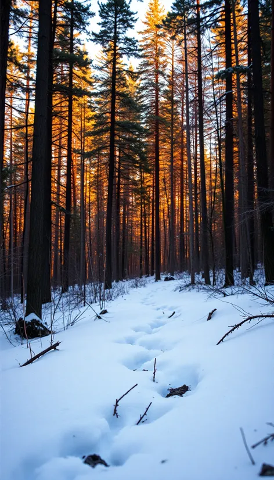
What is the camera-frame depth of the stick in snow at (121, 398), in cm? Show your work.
Opposite edges: (136, 383), (116, 417)
Real size across the view ≈ 28.6 cm
Apparent size = √((136 - 116)² + (417 - 383)²) = 39 px
Focal length ≈ 230 px
Distance = focal length × real size / apparent size = 230 × 28.6 / 39 = 168.7 cm
